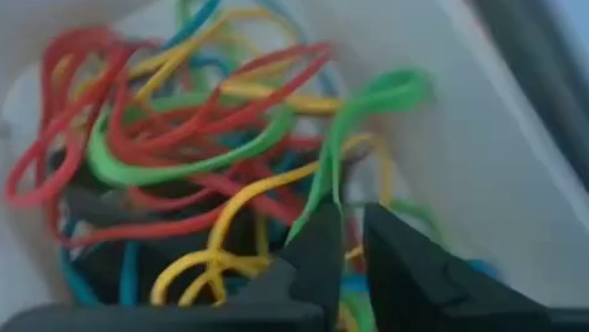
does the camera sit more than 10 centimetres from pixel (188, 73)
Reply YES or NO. YES.
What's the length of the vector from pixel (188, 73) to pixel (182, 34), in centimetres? ~1.6 centimetres.
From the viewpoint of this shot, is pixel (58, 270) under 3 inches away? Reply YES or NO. NO.
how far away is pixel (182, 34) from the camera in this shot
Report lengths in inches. ~6.1 inches.
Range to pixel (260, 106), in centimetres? ~13.3 centimetres.
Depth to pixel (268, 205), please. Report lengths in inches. ~4.9 inches.
